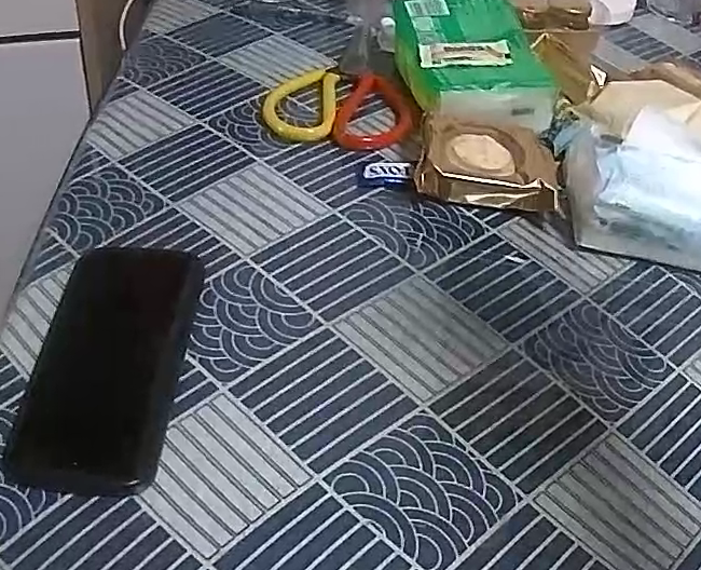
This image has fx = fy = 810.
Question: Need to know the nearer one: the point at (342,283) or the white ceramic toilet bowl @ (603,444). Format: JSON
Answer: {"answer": null}

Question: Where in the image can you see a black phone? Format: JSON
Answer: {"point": [106, 364]}

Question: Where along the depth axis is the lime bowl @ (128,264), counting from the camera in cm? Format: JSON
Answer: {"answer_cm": null}

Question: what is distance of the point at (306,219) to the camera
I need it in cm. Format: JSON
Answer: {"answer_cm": 51.7}

